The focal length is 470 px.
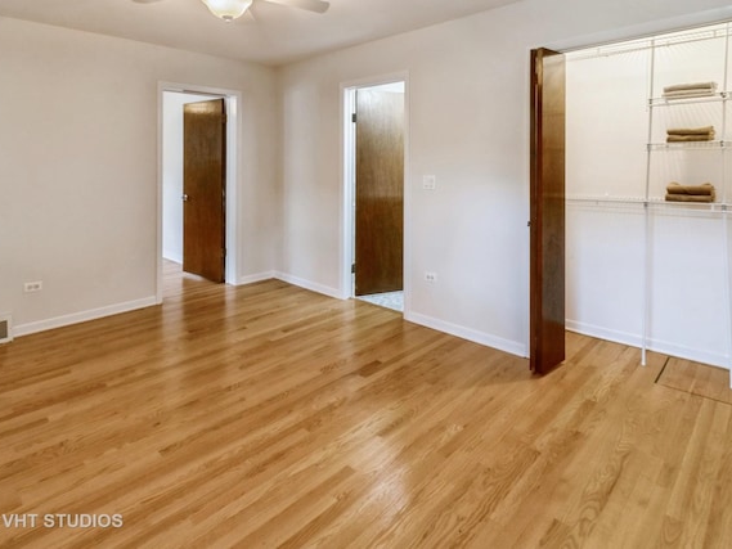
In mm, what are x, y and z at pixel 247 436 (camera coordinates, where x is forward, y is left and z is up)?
(2409, 609, -831)

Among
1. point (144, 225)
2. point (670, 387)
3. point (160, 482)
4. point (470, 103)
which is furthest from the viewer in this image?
point (144, 225)

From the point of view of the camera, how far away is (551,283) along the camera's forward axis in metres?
3.25

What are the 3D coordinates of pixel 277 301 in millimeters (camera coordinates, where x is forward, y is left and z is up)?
(4914, 930, -282)

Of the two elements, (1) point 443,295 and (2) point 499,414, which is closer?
(2) point 499,414

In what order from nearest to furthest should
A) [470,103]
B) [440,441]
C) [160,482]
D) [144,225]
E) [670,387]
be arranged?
1. [160,482]
2. [440,441]
3. [670,387]
4. [470,103]
5. [144,225]

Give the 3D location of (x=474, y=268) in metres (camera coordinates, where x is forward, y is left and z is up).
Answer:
(3.82, -0.86, 0.05)

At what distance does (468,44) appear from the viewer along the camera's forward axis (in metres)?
3.63

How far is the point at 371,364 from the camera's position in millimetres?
3372

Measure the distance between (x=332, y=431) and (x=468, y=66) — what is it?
285 cm

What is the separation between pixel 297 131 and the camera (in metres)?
5.38

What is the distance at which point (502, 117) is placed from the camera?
11.5ft

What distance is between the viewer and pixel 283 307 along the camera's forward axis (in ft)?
15.4

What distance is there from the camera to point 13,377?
304 centimetres

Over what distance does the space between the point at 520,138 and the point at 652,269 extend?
1413 mm

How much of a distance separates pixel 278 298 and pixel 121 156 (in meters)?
2.03

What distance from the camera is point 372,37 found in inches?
166

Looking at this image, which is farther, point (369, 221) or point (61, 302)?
point (369, 221)

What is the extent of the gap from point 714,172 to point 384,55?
2.73 meters

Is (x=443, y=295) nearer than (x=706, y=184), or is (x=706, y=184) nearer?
(x=706, y=184)

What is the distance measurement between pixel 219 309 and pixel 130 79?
228 centimetres

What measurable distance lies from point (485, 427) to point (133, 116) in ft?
13.3

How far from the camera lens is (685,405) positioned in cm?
280
